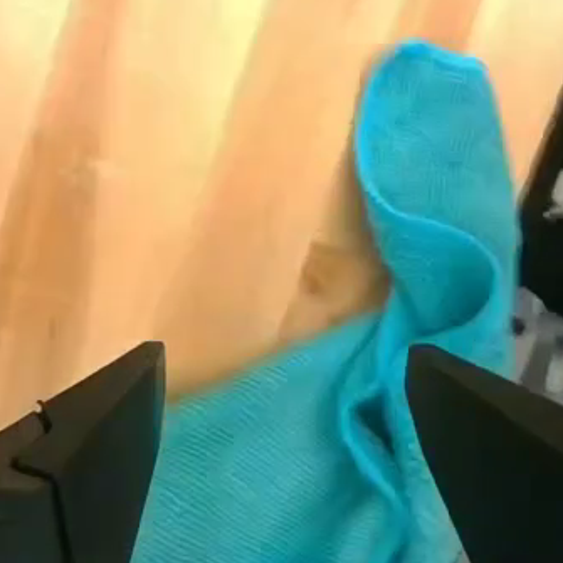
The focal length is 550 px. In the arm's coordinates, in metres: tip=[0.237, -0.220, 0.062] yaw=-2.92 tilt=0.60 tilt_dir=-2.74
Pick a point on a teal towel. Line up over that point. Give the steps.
Teal towel: pixel (420, 299)
Going straight down, the gripper lands at: (164, 297)
Gap right in the image ≈ 0.078 m
Gap up in the image ≈ -0.007 m
Image right, in the arm's axes = (cos(yaw), sin(yaw)) = (cos(-2.92), sin(-2.92)) = (-0.976, -0.220)
Image up, in the arm's axes = (-sin(yaw), cos(yaw)) = (0.220, -0.976)
Move = gap right * image right + gap up * image up = 0.078 * (-0.976, -0.220) + (-0.007) * (0.220, -0.976) = (-0.078, -0.010) m
Goal = tip + move = (0.237, -0.220) + (-0.078, -0.010) = (0.159, -0.230) m
Distance to move = sqrt((-0.078)^2 + (-0.010)^2) = 0.079 m
Lined up before the move (within 0.02 m)? 0.079 >= 0.02, so no
